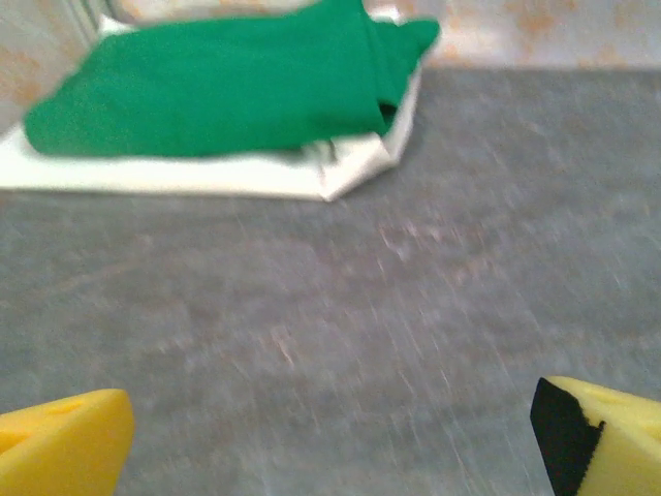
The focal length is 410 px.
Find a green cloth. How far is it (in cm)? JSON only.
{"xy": [200, 88], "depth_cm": 26.3}
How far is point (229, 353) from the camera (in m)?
0.194
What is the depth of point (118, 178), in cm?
27.6
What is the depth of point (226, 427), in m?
0.171
